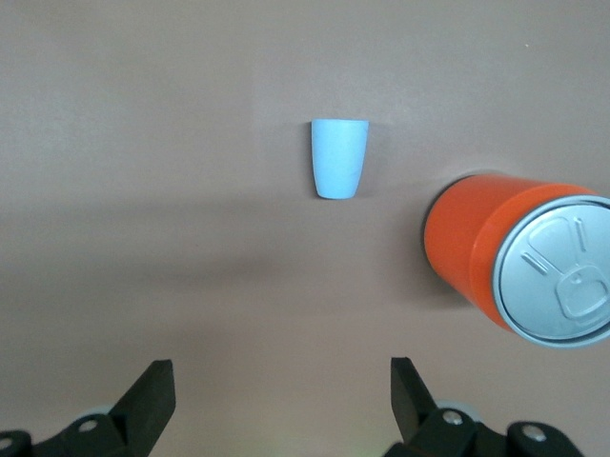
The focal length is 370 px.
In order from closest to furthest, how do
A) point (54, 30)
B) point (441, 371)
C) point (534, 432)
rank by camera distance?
point (534, 432) < point (54, 30) < point (441, 371)

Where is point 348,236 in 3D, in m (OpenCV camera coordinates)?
(0.063, 0.010, 0.573)

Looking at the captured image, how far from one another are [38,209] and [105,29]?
0.285 m

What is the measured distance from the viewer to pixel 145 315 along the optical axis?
59.9cm

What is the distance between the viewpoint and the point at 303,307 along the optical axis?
1.961 feet

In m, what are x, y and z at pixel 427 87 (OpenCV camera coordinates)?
(0.172, -0.205, 0.526)

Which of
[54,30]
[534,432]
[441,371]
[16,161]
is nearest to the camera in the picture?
[534,432]

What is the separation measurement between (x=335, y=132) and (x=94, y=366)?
0.551 metres

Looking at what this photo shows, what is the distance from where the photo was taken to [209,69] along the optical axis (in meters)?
0.519

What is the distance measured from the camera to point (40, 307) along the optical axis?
0.594m

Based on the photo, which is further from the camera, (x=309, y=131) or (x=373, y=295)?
(x=373, y=295)

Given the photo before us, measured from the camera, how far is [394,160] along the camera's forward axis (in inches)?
21.61

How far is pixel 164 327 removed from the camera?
1.981ft

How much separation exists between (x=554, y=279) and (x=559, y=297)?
20 millimetres

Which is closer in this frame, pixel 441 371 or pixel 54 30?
pixel 54 30

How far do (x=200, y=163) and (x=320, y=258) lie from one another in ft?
0.763

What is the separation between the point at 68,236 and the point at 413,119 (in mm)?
555

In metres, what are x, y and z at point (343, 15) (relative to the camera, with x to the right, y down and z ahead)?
(0.050, -0.296, 0.505)

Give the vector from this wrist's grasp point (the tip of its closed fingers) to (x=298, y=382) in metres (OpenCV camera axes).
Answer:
(-0.004, 0.200, 0.464)

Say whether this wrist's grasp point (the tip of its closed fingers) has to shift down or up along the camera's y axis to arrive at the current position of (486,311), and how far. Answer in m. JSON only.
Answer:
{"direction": "down", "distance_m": 0.034}

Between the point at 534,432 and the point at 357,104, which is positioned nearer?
the point at 534,432

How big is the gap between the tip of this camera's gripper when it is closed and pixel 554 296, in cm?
34.5

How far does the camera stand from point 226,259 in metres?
0.579

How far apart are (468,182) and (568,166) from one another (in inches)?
6.88

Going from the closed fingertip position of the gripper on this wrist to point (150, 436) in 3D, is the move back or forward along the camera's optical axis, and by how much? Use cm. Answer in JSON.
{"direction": "back", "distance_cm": 3.8}

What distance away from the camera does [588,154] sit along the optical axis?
21.57 inches

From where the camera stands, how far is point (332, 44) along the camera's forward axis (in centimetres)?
51.3
